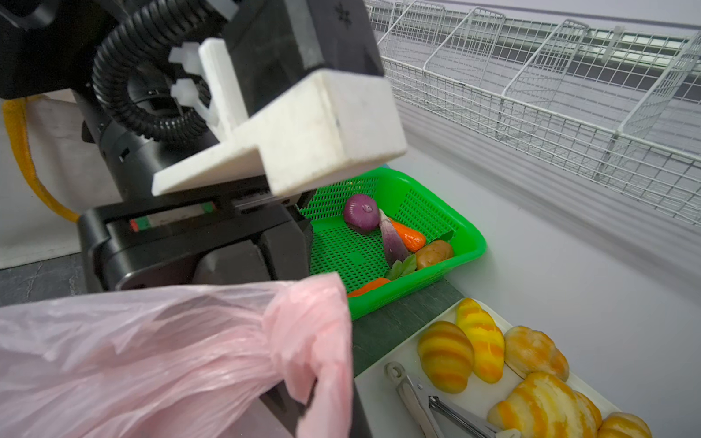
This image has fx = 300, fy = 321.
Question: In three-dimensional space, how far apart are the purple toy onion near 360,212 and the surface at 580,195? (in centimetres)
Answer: Best guess: 33 cm.

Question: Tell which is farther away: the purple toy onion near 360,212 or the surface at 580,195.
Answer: I think the purple toy onion near 360,212.

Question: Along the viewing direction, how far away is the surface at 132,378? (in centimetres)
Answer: 8 cm.

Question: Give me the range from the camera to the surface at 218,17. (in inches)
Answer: About 3 in.

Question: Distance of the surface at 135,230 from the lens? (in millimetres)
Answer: Roughly 96 mm from the viewpoint.

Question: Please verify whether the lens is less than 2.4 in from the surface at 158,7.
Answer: nope

